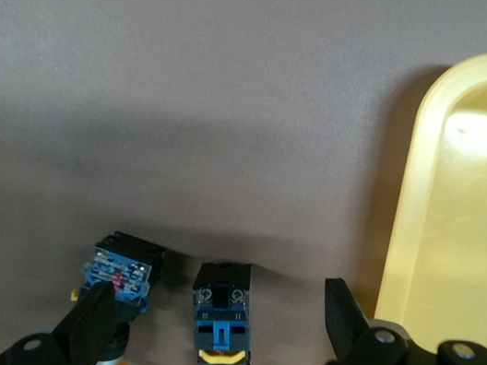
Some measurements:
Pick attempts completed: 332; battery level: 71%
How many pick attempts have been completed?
332 pick attempts
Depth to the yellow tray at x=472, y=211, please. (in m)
0.200
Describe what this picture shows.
Two small blue and black objects that look like toy brick builds sit at the bottom of a plain grey surface, with a pale yellow tray on the right and black gripper parts along the bottom edge.
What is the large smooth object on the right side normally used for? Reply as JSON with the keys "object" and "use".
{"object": "yellow tray", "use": "holding or carrying small items"}
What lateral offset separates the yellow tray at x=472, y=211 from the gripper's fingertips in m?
right by 0.141
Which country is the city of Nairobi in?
Nairobi is in Kenya.
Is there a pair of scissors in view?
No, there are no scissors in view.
